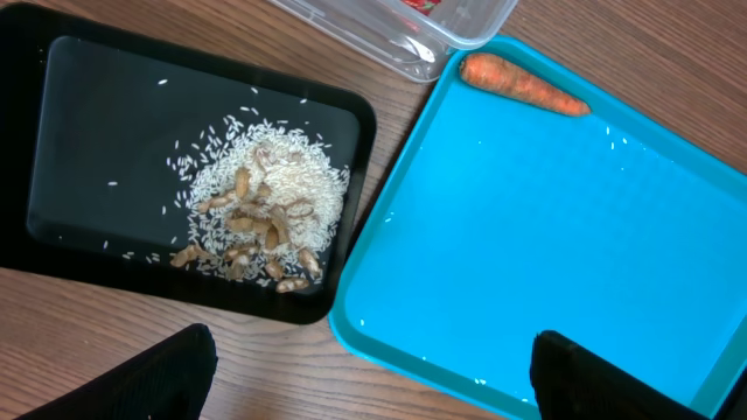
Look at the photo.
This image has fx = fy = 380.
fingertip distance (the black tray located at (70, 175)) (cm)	32.8
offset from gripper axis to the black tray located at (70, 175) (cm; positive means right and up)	[-24.6, -3.6]
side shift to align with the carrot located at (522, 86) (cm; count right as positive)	+11.9
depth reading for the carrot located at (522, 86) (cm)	30.5
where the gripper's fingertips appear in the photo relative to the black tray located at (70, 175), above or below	below
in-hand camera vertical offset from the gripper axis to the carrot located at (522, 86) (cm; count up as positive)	+2.8
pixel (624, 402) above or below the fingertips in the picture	below
